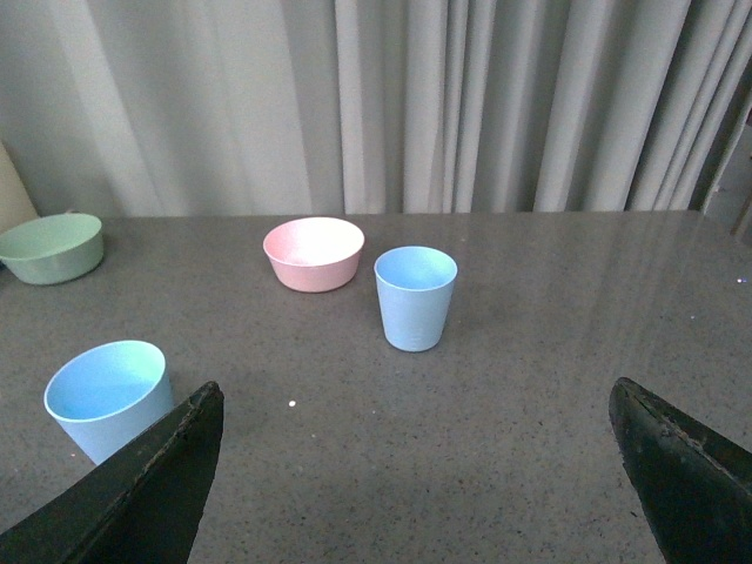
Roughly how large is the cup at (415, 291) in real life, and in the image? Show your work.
True span: about 10.3 cm
Edges: (415, 246), (415, 350)
Apparent span = 350 - 246 = 104 px
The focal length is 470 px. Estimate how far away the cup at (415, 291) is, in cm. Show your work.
Distance = focal length * true span / apparent span = 470 * 10.3 / 104 = 46.5 cm
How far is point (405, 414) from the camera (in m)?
0.393
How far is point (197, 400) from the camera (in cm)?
8.9
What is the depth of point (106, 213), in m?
0.751
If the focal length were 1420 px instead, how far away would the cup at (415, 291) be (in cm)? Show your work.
Distance = focal length * true span / apparent span = 1420 * 10.3 / 104 = 140.6 cm
